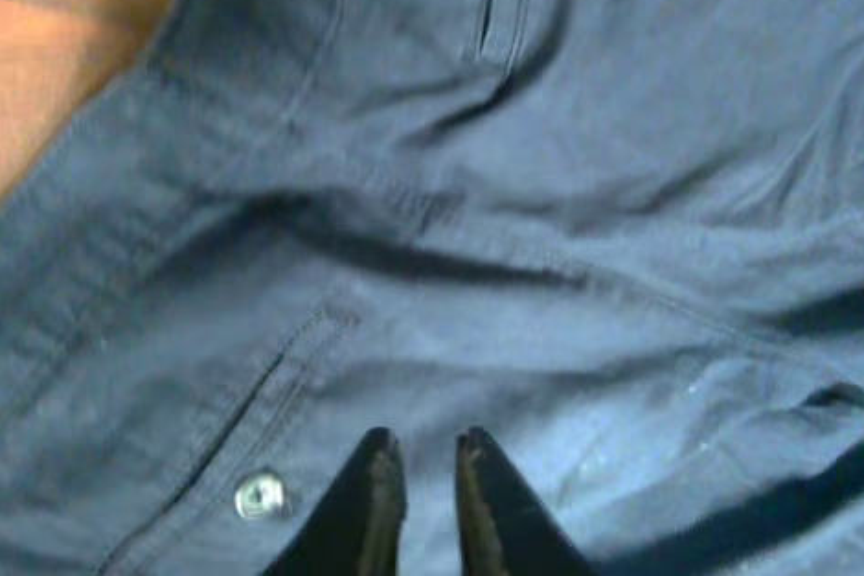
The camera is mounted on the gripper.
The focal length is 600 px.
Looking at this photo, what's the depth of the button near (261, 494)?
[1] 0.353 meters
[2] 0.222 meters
[2]

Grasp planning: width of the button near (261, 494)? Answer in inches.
0.8 inches.

